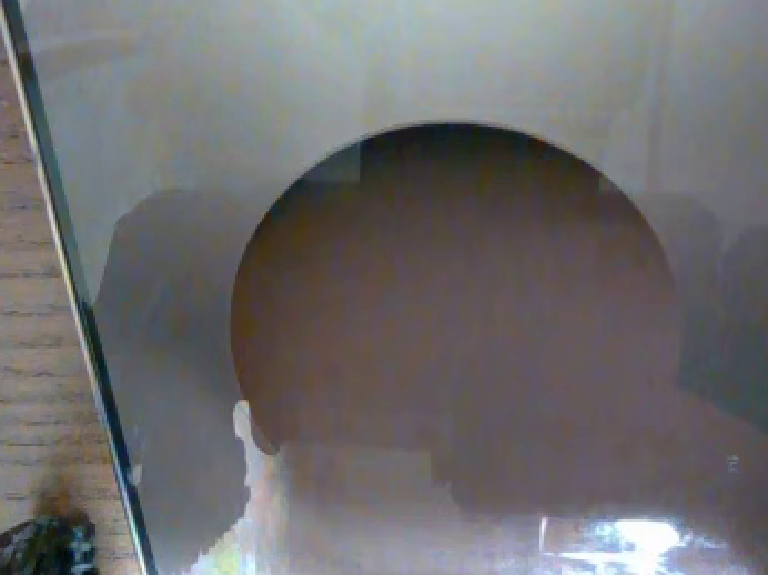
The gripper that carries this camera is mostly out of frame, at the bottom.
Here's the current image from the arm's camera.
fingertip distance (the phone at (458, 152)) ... 5.6 cm
